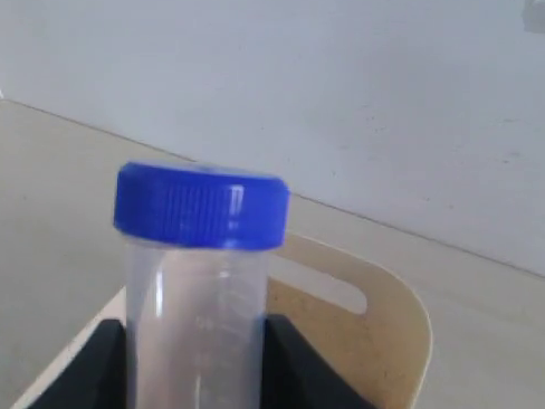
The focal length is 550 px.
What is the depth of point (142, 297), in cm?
10.5
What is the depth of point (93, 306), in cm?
54.4
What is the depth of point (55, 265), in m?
0.597
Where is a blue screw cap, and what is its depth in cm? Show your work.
Pixel: (200, 207)
Endpoints: (115, 198), (287, 217)
Span in pixels = sqrt((287 - 115)^2 + (217 - 198)^2) = 173 px
True span ≈ 3.3 cm
Depth = focal length * true span / span in pixels = 550 * 3.3 / 173 = 10.5 cm
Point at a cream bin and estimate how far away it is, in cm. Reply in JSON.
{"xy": [362, 345], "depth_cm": 38.8}
